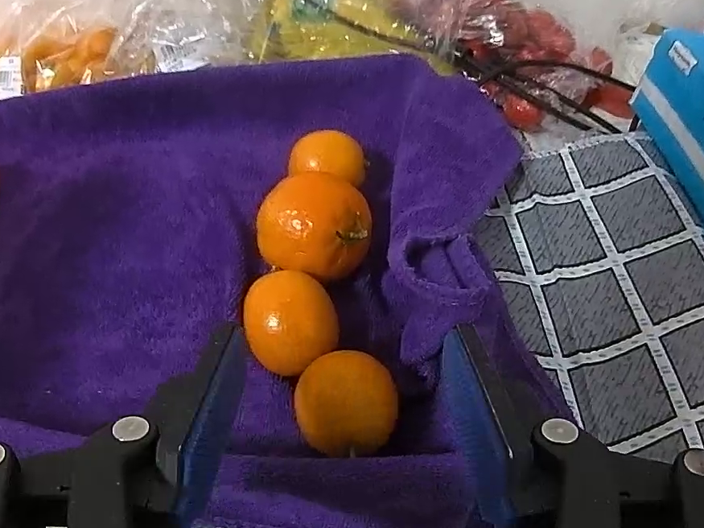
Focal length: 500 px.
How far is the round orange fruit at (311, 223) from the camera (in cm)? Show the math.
Physical span: about 4.3 cm
Edge pixels: (260, 208), (369, 240)
Span in pixels = sqrt((369 - 260)^2 + (240 - 208)^2) = 114 px
Distance from the camera = focal length * physical span / span in pixels = 500 * 4.3 / 114 = 18.9 cm
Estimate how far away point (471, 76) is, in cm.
26.0
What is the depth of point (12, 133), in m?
0.26
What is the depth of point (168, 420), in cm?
7.6
